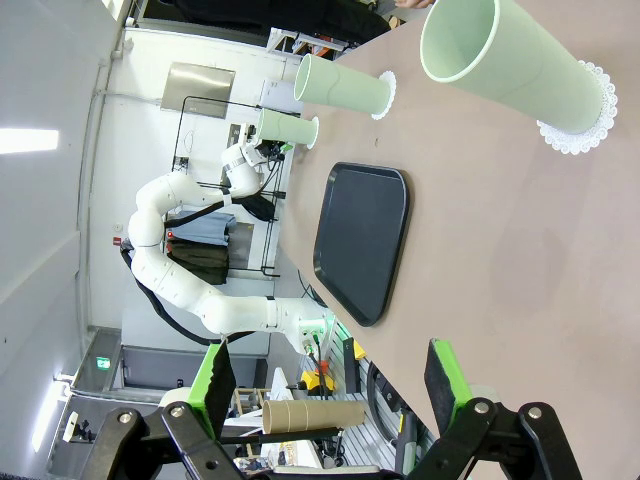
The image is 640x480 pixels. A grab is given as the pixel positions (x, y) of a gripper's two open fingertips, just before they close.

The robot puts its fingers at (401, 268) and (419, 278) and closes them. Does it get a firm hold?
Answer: No

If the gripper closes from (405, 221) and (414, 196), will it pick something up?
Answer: No

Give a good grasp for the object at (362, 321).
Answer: [[383, 188], [388, 155]]

